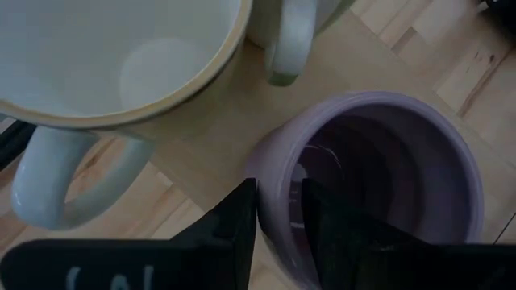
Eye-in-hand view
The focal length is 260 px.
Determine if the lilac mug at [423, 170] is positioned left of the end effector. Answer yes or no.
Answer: No
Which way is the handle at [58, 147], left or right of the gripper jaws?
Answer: Left
